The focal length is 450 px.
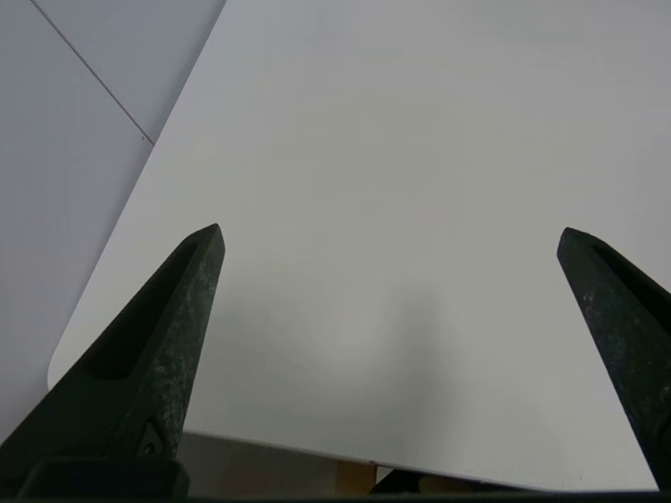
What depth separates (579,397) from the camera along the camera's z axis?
0.19 m

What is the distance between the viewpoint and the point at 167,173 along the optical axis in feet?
1.06

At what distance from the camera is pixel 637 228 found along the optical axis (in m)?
0.22

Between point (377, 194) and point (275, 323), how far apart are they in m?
0.10

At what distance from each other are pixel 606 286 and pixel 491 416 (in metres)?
0.11

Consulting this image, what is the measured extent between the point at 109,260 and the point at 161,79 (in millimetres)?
150

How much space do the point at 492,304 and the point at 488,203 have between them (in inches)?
2.42

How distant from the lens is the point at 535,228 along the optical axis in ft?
0.76

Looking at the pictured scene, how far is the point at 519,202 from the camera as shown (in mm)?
243

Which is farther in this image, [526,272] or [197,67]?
[197,67]

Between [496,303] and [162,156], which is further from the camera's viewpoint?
[162,156]

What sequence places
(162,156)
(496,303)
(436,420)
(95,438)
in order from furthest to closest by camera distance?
(162,156)
(496,303)
(436,420)
(95,438)

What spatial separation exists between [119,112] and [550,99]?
28.4cm

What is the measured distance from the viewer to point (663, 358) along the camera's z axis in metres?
0.08

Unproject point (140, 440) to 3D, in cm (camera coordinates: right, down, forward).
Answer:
(-3.1, 3.0, 7.3)

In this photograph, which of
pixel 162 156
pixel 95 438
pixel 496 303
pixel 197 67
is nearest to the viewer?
pixel 95 438

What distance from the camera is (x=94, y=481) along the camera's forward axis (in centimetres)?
5.8

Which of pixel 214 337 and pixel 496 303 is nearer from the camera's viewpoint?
pixel 496 303

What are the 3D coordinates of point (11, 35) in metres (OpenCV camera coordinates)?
(-0.166, -0.111, 0.239)

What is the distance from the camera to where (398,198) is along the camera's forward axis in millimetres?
265

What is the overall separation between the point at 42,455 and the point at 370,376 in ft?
0.54

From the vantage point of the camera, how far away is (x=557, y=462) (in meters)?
0.18

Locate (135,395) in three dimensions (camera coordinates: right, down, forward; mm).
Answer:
(-31, 23, 72)
